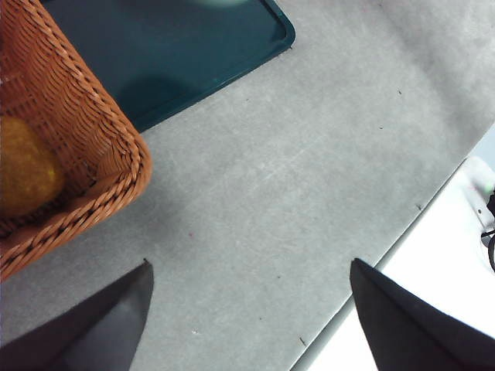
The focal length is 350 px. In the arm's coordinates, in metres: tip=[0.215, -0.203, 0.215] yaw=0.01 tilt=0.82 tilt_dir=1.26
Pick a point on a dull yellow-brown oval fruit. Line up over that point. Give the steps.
Dull yellow-brown oval fruit: pixel (27, 174)
Going straight down, the gripper lands at: (180, 311)
Gap right in the picture ≈ -0.115 m
Gap up in the picture ≈ 0.079 m
Picture right, in the arm's axes = (cos(yaw), sin(yaw)) = (cos(0.01), sin(0.01)) = (1.000, 0.010)
Picture up, in the arm's axes = (-sin(yaw), cos(yaw)) = (-0.010, 1.000)
Move = gap right × picture right + gap up × picture up = -0.115 × (1.000, 0.010) + 0.079 × (-0.010, 1.000) = (-0.116, 0.078) m
Goal = tip + move = (0.215, -0.203) + (-0.116, 0.078) = (0.099, -0.125) m
Length of the move = √((-0.116)² + 0.078²) = 0.140 m
Lined up before the move (within 0.02 m)? 0.140 ≥ 0.02, so no
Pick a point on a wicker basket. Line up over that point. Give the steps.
Wicker basket: pixel (93, 124)
Going straight down, the gripper lands at: (180, 311)
Gap right in the picture ≈ -0.083 m
Gap up in the picture ≈ 0.129 m
Picture right, in the arm's axes = (cos(yaw), sin(yaw)) = (cos(0.01), sin(0.01)) = (1.000, 0.010)
Picture up, in the arm's axes = (-sin(yaw), cos(yaw)) = (-0.010, 1.000)
Move = gap right × picture right + gap up × picture up = -0.083 × (1.000, 0.010) + 0.129 × (-0.010, 1.000) = (-0.084, 0.128) m
Goal = tip + move = (0.215, -0.203) + (-0.084, 0.128) = (0.131, -0.075) m
Length of the move = √((-0.084)² + 0.128²) = 0.153 m
Lined up before the move (within 0.02 m)? 0.153 ≥ 0.02, so no
